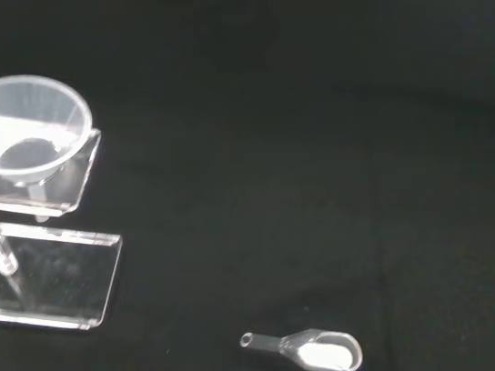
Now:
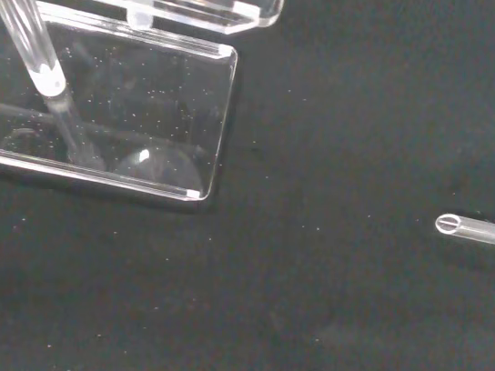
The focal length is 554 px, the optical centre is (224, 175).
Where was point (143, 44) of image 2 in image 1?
[65, 242]
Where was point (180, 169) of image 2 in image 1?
[84, 309]
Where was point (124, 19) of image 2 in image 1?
[55, 228]
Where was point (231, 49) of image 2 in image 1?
[118, 237]
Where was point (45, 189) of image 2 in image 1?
[0, 329]
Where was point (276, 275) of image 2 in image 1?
[142, 368]
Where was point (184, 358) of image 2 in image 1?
out of view
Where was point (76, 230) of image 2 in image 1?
[17, 352]
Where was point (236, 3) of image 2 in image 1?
[60, 204]
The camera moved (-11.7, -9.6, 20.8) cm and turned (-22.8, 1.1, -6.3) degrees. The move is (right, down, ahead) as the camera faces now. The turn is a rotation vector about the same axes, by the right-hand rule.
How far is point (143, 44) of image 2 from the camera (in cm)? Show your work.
Match in image 1: (65, 242)
Lens distortion: small
With the camera's turn undone = (65, 242) rotated by (22.8, -1.1, 6.3) degrees = (53, -2)
Parallax in x = 53 - 143 = -90 px
Pixels from centre = 53 - 224 = -171 px
Depth = (focal length · move right - pixels from centre · move ahead) / parallax = (554 · (-11.7) - (-171) · 20.8) / (-90) = (-6481.8 - (-3556.8)) / (-90) = -2925 / (-90) = 32.5 cm
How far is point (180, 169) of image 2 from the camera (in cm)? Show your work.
Match in image 1: (84, 309)
Lens distortion: small
With the camera's turn undone = (84, 309) rotated by (22.8, -1.1, 6.3) degrees = (72, 69)
Parallax in x = 72 - 180 = -108 px
Pixels from centre = 72 - 224 = -152 px
Depth = (focal length · move right - pixels from centre · move ahead) / parallax = (554 · (-11.7) - (-152) · 20.8) / (-108) = (-6481.8 - (-3161.6)) / (-108) = -3320.2 / (-108) = 30.7 cm
